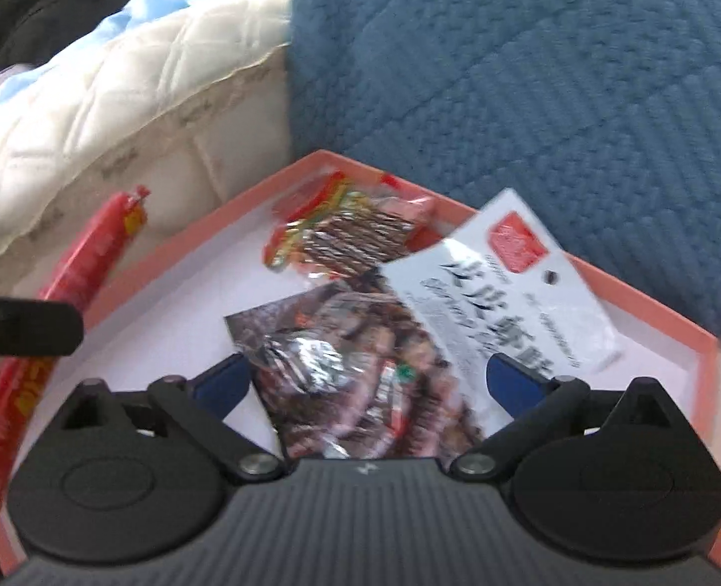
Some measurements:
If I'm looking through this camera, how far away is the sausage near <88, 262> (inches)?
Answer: 4.4 inches.
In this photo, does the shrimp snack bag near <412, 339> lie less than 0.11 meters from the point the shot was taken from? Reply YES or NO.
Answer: NO.
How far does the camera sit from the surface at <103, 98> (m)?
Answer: 0.171 meters.
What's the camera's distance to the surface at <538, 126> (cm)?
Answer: 17.8 centimeters.
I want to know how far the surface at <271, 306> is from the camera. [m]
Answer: 0.195 meters.
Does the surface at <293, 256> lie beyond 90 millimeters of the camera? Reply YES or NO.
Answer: YES.
